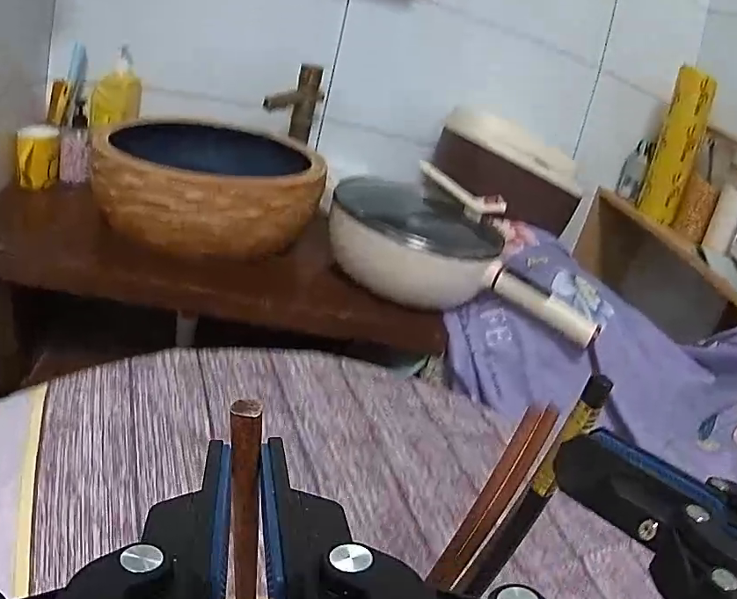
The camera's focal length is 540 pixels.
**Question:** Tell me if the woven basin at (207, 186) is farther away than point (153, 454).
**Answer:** Yes

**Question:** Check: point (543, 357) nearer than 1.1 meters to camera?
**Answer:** Yes

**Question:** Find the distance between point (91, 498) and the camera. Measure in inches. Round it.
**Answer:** Roughly 15 inches

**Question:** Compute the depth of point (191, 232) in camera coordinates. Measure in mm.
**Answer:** Roughly 709 millimeters

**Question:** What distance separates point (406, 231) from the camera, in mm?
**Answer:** Roughly 760 millimeters

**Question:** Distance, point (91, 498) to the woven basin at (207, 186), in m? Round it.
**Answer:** Roughly 0.44 meters

